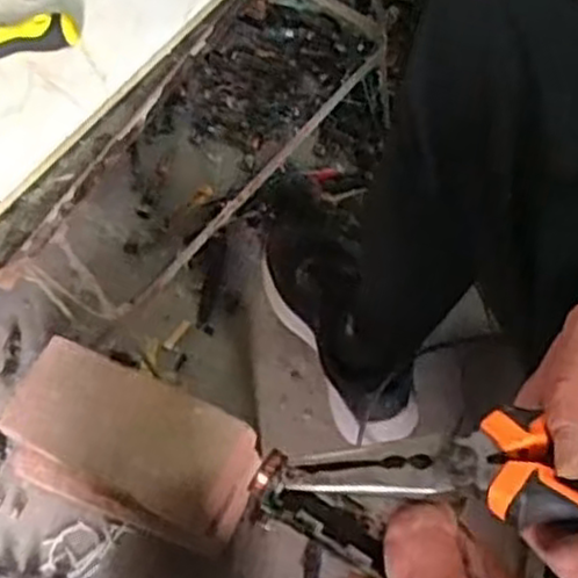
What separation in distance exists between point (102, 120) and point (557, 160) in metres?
0.271

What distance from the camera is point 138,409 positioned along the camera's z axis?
0.788m

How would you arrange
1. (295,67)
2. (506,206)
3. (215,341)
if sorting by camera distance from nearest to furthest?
(506,206)
(215,341)
(295,67)

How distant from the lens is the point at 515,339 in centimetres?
50.7

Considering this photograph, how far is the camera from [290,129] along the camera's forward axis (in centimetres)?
98.3

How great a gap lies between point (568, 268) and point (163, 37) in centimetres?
28.5

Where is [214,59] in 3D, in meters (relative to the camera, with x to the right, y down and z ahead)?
(-0.092, -0.286, 1.021)

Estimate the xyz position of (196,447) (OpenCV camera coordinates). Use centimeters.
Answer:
(-7.9, 13.8, 76.5)

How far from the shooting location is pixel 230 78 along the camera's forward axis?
1.012 meters

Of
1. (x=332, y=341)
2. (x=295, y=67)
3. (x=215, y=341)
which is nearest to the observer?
(x=332, y=341)

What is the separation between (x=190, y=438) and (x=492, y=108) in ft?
1.439

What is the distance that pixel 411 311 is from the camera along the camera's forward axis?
2.377 feet

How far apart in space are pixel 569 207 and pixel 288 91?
0.607 metres

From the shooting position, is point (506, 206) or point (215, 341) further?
point (215, 341)

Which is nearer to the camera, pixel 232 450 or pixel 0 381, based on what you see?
pixel 232 450

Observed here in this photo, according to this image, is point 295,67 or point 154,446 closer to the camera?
point 154,446

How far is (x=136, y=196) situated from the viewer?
992 millimetres

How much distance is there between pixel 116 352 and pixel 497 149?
556 mm

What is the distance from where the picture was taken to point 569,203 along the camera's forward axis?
1.450 ft

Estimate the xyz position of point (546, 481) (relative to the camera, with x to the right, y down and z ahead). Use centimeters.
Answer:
(8.4, 6.2, 26.9)

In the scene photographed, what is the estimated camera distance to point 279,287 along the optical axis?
0.871 meters

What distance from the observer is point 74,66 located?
512mm
